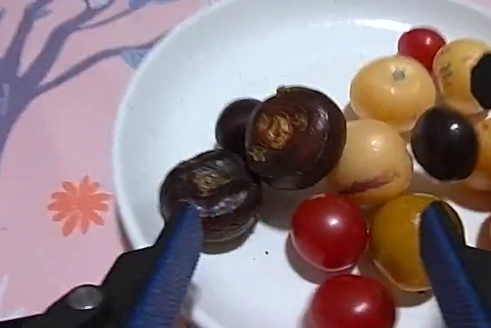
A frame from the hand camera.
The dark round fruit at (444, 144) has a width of 3 cm.
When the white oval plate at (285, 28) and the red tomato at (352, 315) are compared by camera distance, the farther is the white oval plate.
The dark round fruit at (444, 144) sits 17 cm from the camera.
